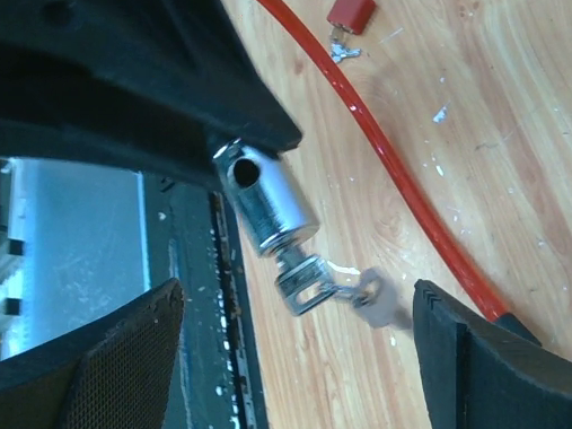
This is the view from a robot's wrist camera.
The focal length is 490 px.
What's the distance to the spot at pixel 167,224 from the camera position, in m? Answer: About 0.574 meters
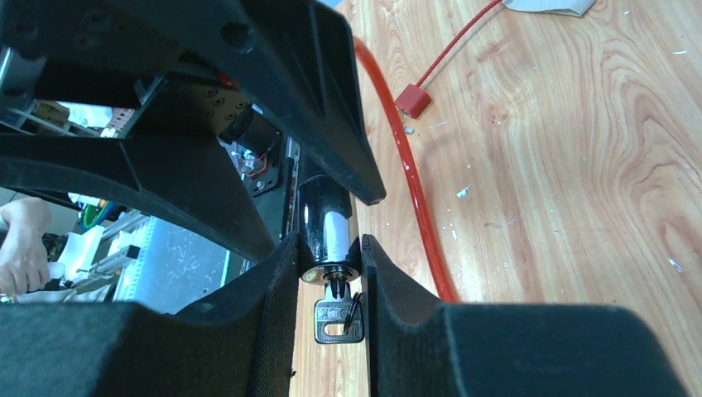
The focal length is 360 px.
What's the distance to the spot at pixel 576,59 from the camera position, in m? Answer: About 0.320 meters
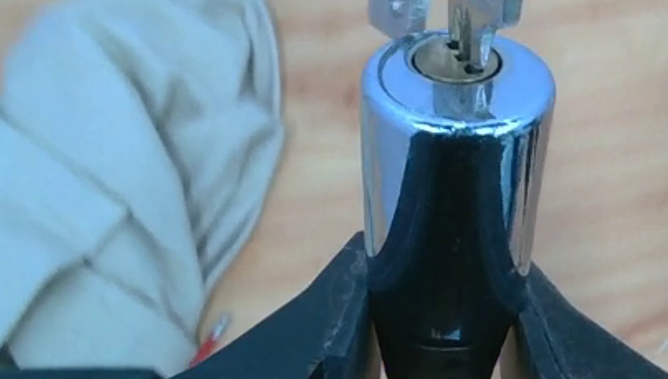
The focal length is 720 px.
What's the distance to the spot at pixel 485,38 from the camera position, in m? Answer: About 0.093 meters
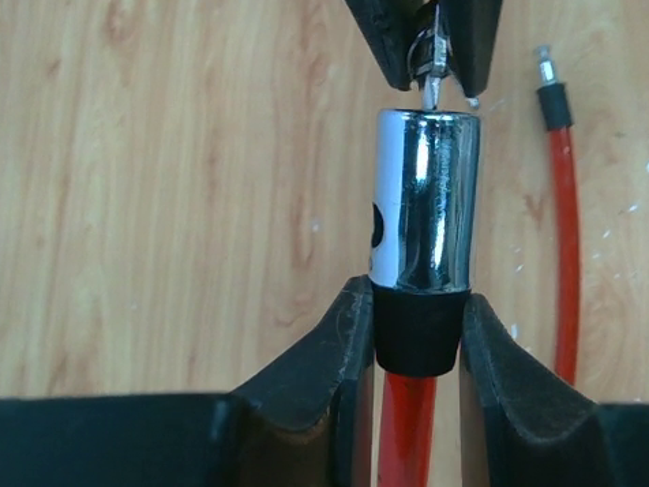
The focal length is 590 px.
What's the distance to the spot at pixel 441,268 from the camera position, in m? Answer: About 0.126 meters
